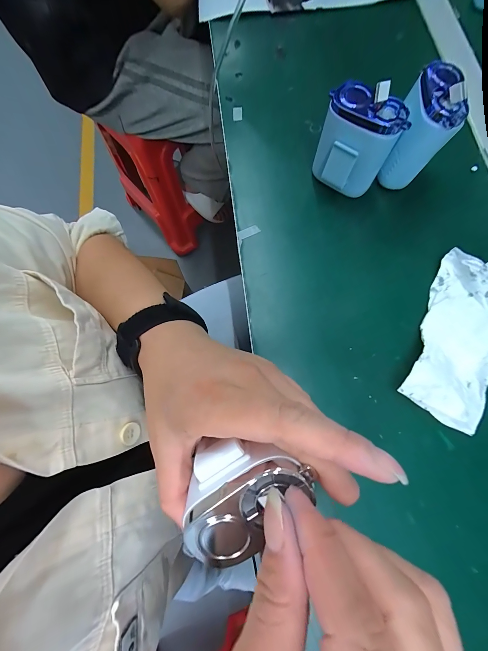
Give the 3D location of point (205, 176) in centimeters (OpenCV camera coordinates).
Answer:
(-11.6, -45.1, 80.1)

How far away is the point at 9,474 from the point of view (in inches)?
5.60

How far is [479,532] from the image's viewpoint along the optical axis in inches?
8.59

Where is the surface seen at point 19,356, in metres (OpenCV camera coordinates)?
(-0.130, 0.018, 0.153)

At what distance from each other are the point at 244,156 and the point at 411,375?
11.48 inches

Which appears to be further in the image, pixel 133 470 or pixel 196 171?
pixel 196 171

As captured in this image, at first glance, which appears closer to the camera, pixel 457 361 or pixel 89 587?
pixel 89 587

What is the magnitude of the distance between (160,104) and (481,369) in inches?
28.00

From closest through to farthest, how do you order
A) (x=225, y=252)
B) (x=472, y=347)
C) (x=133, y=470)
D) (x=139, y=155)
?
(x=133, y=470), (x=472, y=347), (x=139, y=155), (x=225, y=252)

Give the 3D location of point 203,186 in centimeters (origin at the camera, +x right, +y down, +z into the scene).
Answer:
(-13.1, -44.9, 85.3)

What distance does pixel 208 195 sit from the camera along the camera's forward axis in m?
0.892

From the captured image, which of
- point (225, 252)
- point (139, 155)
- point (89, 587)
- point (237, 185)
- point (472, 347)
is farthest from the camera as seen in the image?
point (225, 252)

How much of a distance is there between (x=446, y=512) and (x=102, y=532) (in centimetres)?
26.4

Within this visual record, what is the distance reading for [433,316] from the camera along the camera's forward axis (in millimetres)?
256

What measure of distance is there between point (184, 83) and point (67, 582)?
72.4 cm

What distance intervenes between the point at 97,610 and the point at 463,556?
0.269m

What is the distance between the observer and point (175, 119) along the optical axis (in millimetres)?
566

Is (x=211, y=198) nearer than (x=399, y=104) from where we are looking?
No

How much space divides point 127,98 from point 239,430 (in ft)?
2.368

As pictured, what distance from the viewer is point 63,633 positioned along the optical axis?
4.89 inches

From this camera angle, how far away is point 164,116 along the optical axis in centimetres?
57.2

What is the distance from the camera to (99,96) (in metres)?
0.541

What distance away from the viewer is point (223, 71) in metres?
0.343
